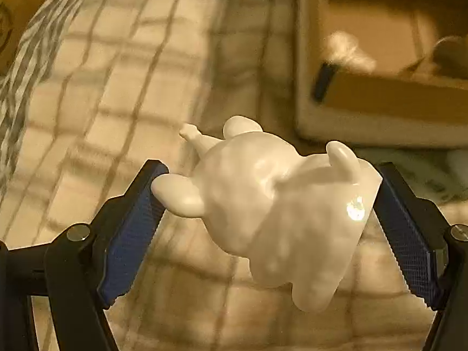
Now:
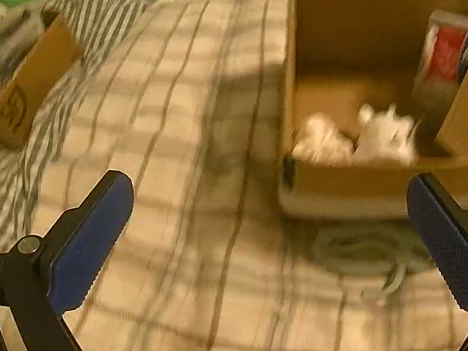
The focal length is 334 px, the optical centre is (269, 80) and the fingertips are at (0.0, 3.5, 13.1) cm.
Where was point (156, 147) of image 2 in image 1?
[160, 60]
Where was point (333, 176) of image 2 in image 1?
[371, 88]
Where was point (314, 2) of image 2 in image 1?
out of view
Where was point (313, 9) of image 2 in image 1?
out of view
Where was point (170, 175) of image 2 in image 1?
[177, 90]
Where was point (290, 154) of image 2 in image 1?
[329, 62]
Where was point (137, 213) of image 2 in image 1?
[142, 134]
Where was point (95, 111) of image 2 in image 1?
[91, 22]
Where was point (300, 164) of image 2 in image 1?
[340, 71]
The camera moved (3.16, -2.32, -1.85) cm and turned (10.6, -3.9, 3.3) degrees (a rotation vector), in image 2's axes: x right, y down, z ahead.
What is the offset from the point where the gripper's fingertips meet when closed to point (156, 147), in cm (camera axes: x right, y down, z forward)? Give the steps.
Match in image 1: (160, 60)
Lens distortion: too large to triangulate
Estimated depth ≈ 27.6 cm
Right of the camera ≈ -9.9 cm
Down from the camera ≈ 5.9 cm
Offset = (right, down, depth) - fingertips = (-9.9, 5.9, 27.6) - (0.0, 3.5, 13.1) = (-9.9, 2.4, 14.5) cm
Between the fingers? no
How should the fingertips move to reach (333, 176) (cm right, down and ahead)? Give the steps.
Match in image 1: (371, 88)
Lens distortion: small
With the camera's turn undone = (371, 88) rotated by (-10.6, 3.9, -3.3) degrees = (401, 145)
Shift in x = 401 - 333 = 68 px
Pixels from centre = 401 - 269 = 132 px
Depth = (focal length * move right - pixels from centre * move ahead) / shift = (334 * 3.16 - 132 * (-1.85)) / 68 = (1055.44 - (-244.2)) / 68 = 1299.64 / 68 = 19.1 cm
Right of the camera ≈ 3.8 cm
Down from the camera ≈ 5.7 cm
Offset = (right, down, depth) - fingertips = (3.8, 5.7, 19.1) - (0.0, 3.5, 13.1) = (3.8, 2.2, 6.0) cm
Between the fingers? no
